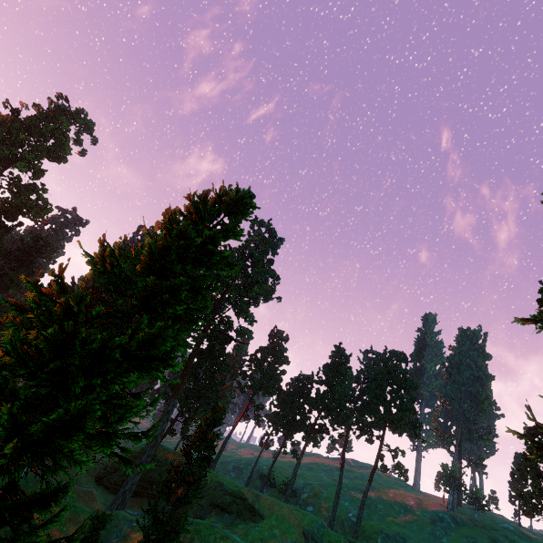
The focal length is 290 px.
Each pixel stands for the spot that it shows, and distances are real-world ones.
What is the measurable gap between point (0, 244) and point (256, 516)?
195 feet

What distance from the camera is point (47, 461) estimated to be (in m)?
44.0

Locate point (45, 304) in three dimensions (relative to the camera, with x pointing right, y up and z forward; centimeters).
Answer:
(-827, -123, 1087)

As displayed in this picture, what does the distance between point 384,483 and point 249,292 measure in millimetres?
62766

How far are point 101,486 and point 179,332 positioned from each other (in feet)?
168

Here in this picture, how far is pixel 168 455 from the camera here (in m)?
51.3

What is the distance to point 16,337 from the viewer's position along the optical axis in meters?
9.28

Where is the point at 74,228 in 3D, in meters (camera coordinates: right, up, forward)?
(-50.30, 10.95, 76.17)

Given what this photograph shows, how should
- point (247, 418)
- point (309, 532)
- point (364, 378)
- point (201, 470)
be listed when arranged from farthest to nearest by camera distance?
1. point (364, 378)
2. point (247, 418)
3. point (309, 532)
4. point (201, 470)

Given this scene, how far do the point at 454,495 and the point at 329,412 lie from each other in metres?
42.6

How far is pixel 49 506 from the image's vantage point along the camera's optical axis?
10682mm

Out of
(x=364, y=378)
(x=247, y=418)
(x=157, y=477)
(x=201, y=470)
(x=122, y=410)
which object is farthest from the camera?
(x=364, y=378)

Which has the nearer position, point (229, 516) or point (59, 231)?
point (229, 516)

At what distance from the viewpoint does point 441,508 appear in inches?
2439

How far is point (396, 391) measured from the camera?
58.9m

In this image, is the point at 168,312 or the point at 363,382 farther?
the point at 363,382

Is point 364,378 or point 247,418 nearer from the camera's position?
point 247,418

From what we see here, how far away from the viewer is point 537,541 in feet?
189

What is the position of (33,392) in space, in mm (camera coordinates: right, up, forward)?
(-9051, -4614, 11256)

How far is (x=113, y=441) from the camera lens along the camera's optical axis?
899 centimetres

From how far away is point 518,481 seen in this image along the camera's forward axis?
7008cm

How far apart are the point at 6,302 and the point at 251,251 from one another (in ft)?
161

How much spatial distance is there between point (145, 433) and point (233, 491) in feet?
142
